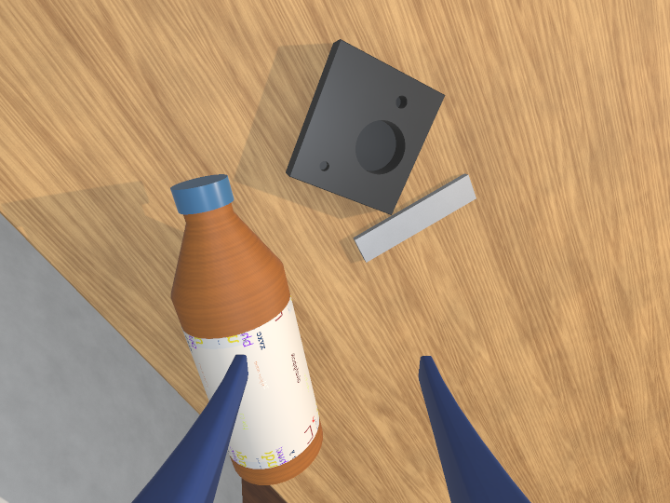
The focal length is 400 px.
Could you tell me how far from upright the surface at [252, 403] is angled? 84 deg
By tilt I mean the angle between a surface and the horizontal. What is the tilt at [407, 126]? 0 deg
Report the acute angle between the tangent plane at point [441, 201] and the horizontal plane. 0 deg
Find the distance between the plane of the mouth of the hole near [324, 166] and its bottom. 0.006 m
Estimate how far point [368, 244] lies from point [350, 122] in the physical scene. 0.085 m
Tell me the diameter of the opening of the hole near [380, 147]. 0.033 m
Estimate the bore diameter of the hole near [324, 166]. 0.006 m
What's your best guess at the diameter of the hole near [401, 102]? 0.008 m
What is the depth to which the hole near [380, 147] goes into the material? 0.015 m
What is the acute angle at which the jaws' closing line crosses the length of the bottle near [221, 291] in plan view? 80 deg
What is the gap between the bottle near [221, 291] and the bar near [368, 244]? 0.057 m
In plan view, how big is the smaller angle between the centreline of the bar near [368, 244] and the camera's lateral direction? 27 deg
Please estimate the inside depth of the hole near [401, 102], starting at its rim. 0.010 m
